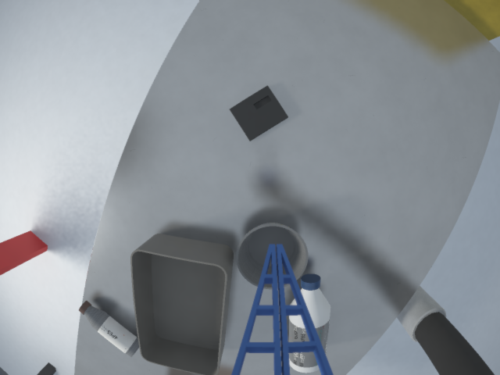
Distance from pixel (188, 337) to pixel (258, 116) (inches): 16.4
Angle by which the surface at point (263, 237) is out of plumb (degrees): 90
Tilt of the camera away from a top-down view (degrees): 9
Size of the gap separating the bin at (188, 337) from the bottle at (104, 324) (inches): 1.4
